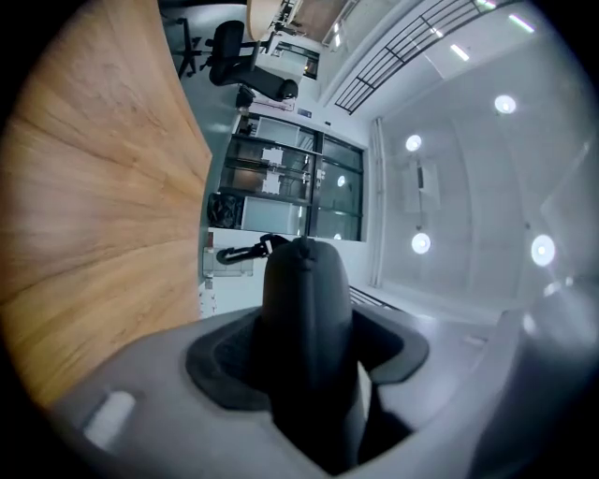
Prompt: Distance of the point at column 305, row 209 from the lens? In m, please. Digits only.
Response: 3.8

Prompt: Estimate, in the real 3D scene, the distance from the point at column 338, row 152 to the point at column 407, row 143. In m, please. Digits only.
Response: 2.1

Prompt: How far does the point at column 405, row 267 lie from the point of view of this shot? In m, please. Digits only.
Response: 3.3

Prompt: What is the distance between the camera and the point at column 289, row 199? In m, please. Digits only.
Response: 3.5

Prompt: Order the point at column 238, row 232 and the point at column 296, row 180 by distance to the camera: which is closest?
Response: point at column 238, row 232

Prompt: What's the distance to the point at column 338, row 152 from the camera position? In m, please. Digits only.
Response: 4.0

